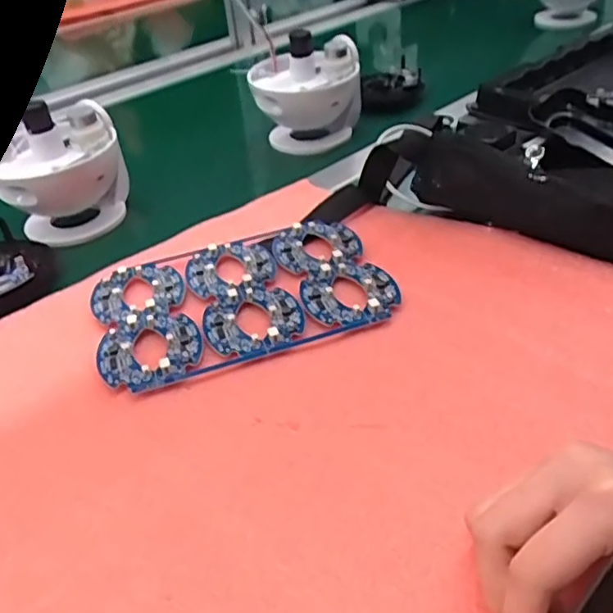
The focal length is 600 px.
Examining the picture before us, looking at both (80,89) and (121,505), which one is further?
(80,89)

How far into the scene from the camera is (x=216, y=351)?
0.384 m

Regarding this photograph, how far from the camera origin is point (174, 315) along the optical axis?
41.6cm

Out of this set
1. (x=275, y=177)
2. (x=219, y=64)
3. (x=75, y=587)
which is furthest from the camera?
(x=275, y=177)

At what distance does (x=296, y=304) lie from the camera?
41.3 centimetres

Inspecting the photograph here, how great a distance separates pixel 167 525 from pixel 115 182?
1.250ft

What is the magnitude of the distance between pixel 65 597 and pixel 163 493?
0.205 feet

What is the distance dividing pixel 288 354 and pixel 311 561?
0.136m

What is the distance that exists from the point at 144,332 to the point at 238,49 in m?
0.780

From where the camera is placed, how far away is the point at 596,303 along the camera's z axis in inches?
15.25

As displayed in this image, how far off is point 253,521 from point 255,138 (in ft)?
3.054

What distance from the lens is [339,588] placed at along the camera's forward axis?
26.4 cm

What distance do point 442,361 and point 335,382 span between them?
68 mm

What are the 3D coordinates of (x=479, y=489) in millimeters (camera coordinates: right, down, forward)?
(86, 91, 296)

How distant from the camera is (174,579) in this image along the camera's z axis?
273mm

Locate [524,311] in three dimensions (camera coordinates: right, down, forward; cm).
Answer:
(14.2, 0.3, 38.9)

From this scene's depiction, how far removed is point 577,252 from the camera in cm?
43.2

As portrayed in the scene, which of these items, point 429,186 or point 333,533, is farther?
point 429,186

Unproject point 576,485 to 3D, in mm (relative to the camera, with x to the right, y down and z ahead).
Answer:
(105, 69, 232)

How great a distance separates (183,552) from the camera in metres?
0.283

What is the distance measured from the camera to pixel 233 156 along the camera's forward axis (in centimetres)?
119.7

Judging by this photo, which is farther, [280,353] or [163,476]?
[280,353]

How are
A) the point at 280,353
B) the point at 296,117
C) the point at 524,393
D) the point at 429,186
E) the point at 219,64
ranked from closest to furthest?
the point at 524,393 < the point at 280,353 < the point at 429,186 < the point at 296,117 < the point at 219,64
